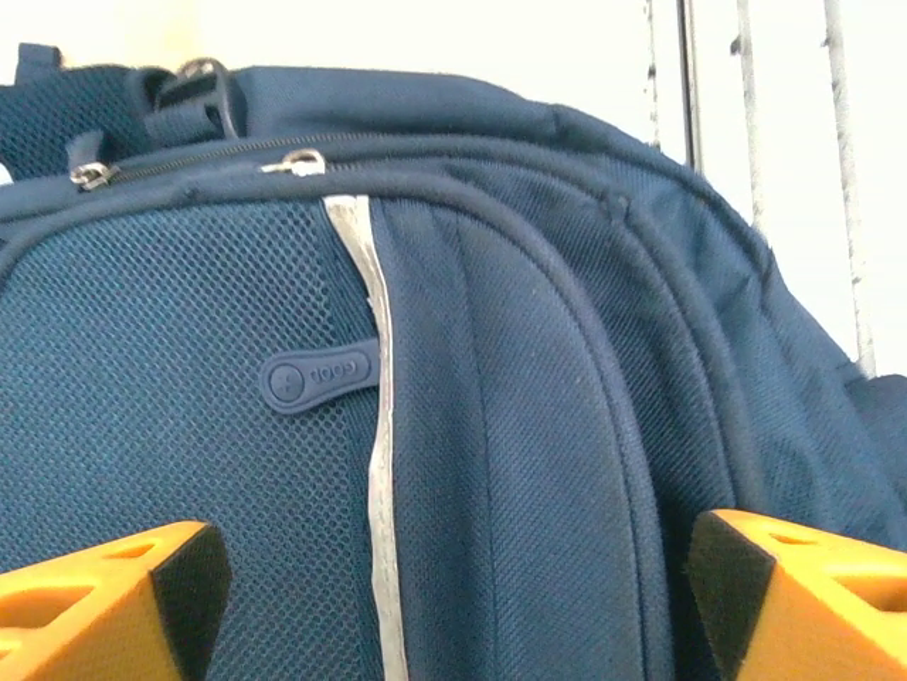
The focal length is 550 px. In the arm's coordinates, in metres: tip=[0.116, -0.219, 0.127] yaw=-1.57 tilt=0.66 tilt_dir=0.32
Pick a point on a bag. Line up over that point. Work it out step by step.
Bag: pixel (420, 332)
Where the gripper would land: (479, 518)
Offset right in the picture ≈ -0.012 m
Offset up in the picture ≈ 0.039 m
Picture right, in the arm's axes = (cos(yaw), sin(yaw)) = (cos(-1.57), sin(-1.57)) = (0.001, -1.000)
Picture up, in the arm's axes = (-sin(yaw), cos(yaw)) = (1.000, 0.001)
Move = offset right × picture right + offset up × picture up = -0.012 × (0.001, -1.000) + 0.039 × (1.000, 0.001) = (0.039, 0.012) m
Target = tip + move = (0.116, -0.219) + (0.039, 0.012) = (0.155, -0.207) m
Distance to move = √(0.039² + 0.012²) = 0.041 m
Lined up already (within 0.02 m)? 0.041 ≥ 0.02, so no
